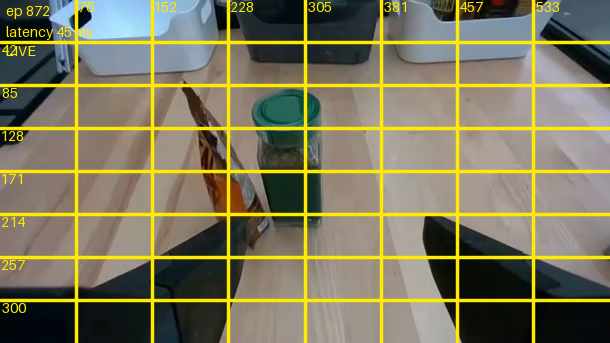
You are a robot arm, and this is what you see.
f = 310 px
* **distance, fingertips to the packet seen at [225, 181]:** 10.4 centimetres
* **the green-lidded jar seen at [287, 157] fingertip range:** 10.0 centimetres
